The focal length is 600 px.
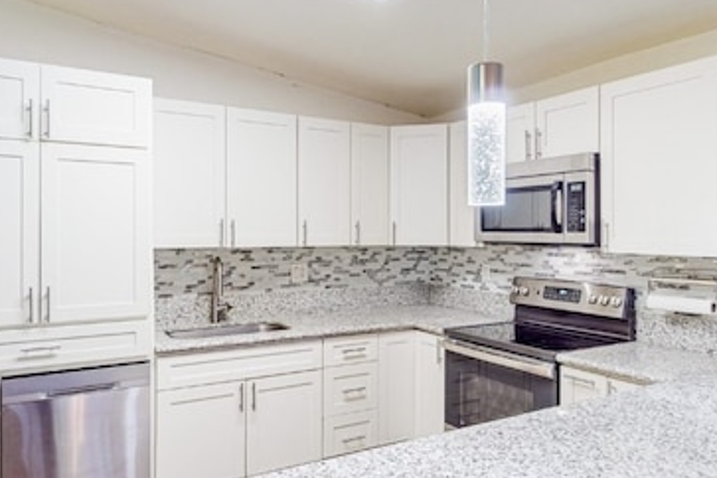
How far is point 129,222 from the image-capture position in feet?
9.17

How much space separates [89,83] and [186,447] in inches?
65.7

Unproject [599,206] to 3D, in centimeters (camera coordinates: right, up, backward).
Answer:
(110, 15, -263)

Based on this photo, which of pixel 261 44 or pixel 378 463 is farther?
pixel 261 44

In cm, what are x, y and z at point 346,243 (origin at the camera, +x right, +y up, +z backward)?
(-6, -4, -366)

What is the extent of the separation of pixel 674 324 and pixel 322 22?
7.06 feet

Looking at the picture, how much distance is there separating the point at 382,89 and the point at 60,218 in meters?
2.02

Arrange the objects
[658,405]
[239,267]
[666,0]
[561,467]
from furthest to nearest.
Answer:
[239,267], [666,0], [658,405], [561,467]

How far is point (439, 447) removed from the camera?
4.31ft

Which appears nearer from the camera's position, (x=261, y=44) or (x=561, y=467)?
(x=561, y=467)

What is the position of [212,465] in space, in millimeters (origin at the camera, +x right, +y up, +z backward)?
(-701, -1109, -2919)

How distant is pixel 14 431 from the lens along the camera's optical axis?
99.8 inches

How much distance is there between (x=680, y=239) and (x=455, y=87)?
1805mm

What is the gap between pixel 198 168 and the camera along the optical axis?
10.7 feet

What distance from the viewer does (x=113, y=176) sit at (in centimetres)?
279

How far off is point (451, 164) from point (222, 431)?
1.96 meters

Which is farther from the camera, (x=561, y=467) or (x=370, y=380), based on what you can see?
(x=370, y=380)

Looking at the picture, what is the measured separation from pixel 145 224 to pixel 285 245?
0.86 metres

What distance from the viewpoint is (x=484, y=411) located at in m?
2.83

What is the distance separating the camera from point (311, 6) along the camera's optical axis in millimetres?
2810

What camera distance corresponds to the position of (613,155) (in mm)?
2556

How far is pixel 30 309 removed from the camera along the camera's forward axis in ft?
8.50

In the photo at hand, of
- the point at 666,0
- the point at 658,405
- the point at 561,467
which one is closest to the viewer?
the point at 561,467
